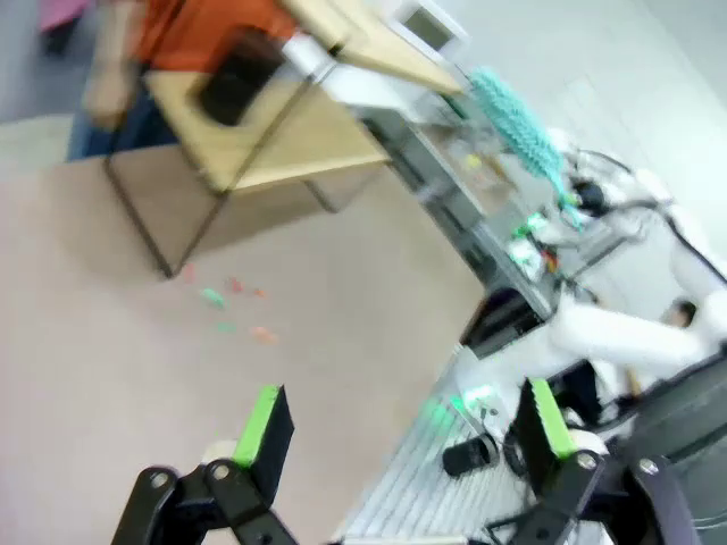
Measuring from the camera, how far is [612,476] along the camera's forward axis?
3.58 inches

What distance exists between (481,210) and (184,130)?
1698 mm

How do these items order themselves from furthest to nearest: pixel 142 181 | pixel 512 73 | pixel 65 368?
pixel 512 73 → pixel 142 181 → pixel 65 368

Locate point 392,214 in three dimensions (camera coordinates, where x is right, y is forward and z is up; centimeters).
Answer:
(5.3, 104.6, 20.7)

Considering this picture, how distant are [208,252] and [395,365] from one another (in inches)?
14.49

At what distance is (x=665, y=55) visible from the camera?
2235mm

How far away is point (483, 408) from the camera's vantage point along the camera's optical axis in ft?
3.149

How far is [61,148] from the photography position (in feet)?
3.978

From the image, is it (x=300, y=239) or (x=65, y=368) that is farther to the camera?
(x=300, y=239)

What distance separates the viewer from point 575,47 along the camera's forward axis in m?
2.568

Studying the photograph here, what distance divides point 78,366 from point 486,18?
357.1 cm

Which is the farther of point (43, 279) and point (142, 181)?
point (142, 181)

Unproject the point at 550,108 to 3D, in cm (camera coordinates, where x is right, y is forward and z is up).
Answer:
(144.6, 287.8, 150.3)

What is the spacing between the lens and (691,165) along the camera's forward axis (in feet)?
8.282

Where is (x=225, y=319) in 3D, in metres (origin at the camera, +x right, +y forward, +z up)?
(-0.195, 0.521, -0.034)

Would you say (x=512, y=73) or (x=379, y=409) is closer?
(x=379, y=409)

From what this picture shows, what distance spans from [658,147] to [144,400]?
3.650 meters

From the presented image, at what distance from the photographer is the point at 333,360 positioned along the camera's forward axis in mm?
618

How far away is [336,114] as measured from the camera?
644 millimetres

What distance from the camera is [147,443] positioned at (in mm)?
362

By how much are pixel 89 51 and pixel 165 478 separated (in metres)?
2.481

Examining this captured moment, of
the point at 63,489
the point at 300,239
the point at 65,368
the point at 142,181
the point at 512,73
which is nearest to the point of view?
the point at 63,489

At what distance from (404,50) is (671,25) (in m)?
3.357
